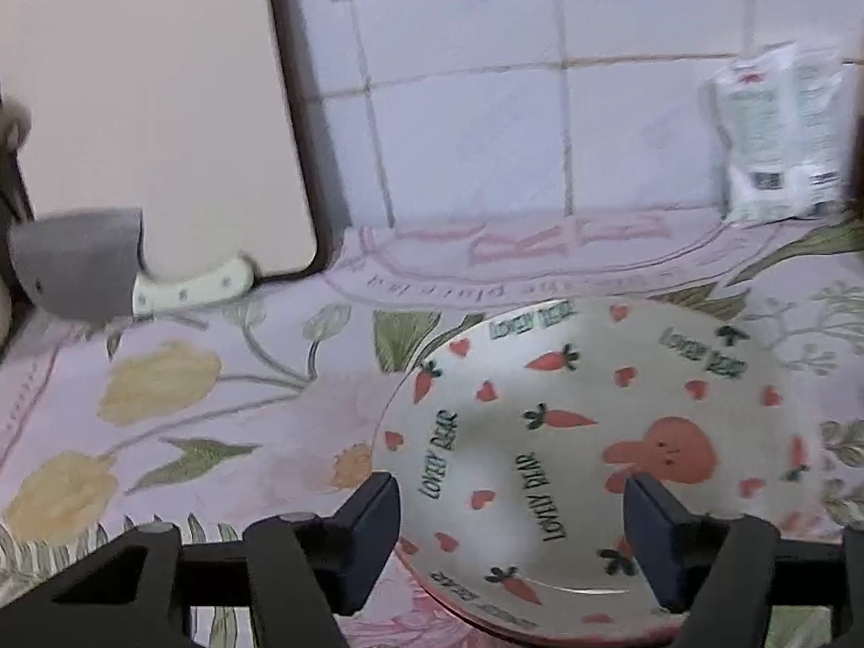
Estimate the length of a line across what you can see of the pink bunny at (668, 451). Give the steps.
Physical size: about 5.4 cm
Opposite edges: (603, 459), (713, 446)
Size in the image = sqrt((713 - 603)^2 + (459 - 446)^2) = 111 px
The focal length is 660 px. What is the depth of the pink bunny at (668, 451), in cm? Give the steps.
Distance from the camera = focal length * physical size / size in the image = 660 * 5.4 / 111 = 32.1 cm
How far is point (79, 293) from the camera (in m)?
0.479
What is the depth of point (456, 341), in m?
0.343
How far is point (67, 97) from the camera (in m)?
0.413
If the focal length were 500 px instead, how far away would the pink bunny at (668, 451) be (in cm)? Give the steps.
Distance from the camera = focal length * physical size / size in the image = 500 * 5.4 / 111 = 24.3 cm
